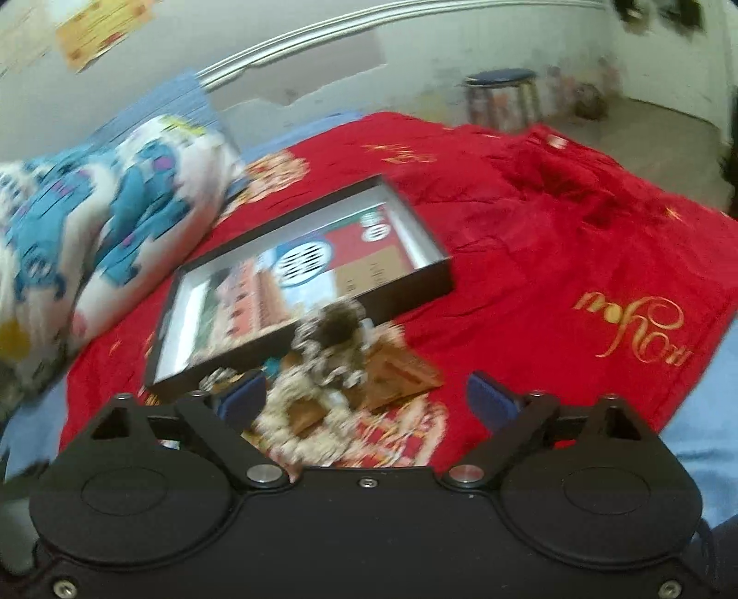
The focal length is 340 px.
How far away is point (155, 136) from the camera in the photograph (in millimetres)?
513

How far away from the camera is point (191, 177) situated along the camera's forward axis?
526mm

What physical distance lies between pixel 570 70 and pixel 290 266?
2287 mm

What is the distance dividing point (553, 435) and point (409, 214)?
0.314m

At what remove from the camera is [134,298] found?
0.489 meters

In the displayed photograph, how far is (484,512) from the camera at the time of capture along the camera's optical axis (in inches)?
1.77

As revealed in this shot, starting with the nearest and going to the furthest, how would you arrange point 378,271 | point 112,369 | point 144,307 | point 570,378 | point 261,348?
1. point 570,378
2. point 261,348
3. point 378,271
4. point 112,369
5. point 144,307

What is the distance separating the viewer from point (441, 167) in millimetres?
427

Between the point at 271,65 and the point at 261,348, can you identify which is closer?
the point at 261,348

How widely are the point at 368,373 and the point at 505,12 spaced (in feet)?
6.479

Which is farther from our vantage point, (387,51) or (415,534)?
(387,51)

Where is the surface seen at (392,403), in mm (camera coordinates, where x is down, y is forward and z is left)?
(80, 233, -17)

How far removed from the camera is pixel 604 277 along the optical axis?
233mm

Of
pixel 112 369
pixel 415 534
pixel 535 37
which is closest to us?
pixel 415 534

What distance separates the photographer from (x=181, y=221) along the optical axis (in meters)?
0.514

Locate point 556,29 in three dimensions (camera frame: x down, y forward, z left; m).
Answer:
(-1.591, 1.394, -1.148)

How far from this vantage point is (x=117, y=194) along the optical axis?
1.541 feet

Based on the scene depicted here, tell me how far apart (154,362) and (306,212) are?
27.0cm

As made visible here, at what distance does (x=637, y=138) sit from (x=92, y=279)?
2367 millimetres

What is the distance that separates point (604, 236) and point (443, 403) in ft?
0.723

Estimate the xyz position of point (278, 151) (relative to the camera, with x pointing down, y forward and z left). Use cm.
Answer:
(-37.3, 85.0, 23.9)

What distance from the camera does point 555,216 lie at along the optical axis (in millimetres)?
315

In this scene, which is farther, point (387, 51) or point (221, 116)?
point (387, 51)
